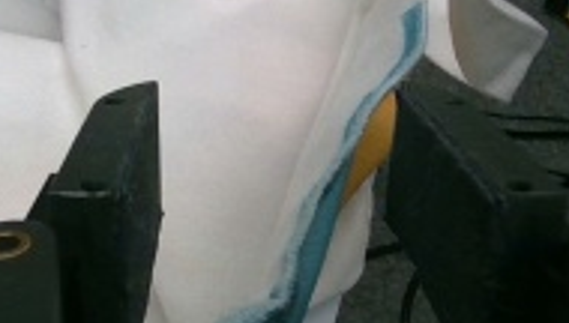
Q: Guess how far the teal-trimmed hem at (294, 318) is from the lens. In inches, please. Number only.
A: 5.0
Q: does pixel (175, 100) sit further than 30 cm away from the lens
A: no
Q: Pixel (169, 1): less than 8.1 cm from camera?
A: no
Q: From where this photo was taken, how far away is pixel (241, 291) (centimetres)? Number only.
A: 15.3
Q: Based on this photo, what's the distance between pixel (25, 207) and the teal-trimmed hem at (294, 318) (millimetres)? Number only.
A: 74
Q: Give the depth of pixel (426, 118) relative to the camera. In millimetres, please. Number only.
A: 90
